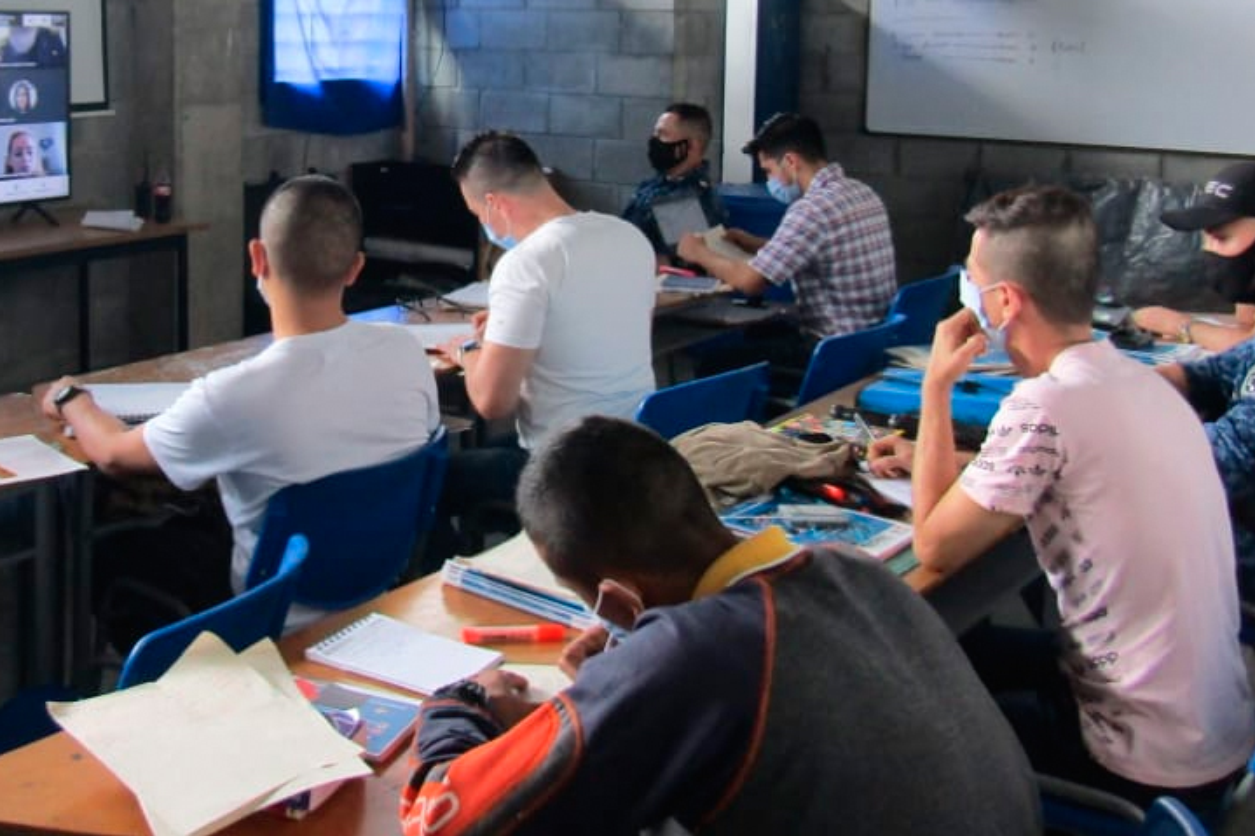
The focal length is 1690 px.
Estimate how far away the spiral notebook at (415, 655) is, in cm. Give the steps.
Opposite edges: (305, 651), (501, 658)
Real size ~ 25.8 cm
Size in pixels = sqrt((501 - 305)**2 + (658 - 651)**2) = 196 px
Distance from the camera = focal length * real size / size in pixels = 1690 * 25.8 / 196 = 222.5 cm
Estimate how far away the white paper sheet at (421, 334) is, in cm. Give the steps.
Opposite edges: (364, 322), (469, 324)
Real size ~ 27.6 cm
Size in pixels = sqrt((469 - 364)**2 + (324 - 322)**2) = 105 px
Distance from the camera = focal length * real size / size in pixels = 1690 * 27.6 / 105 = 444.2 cm
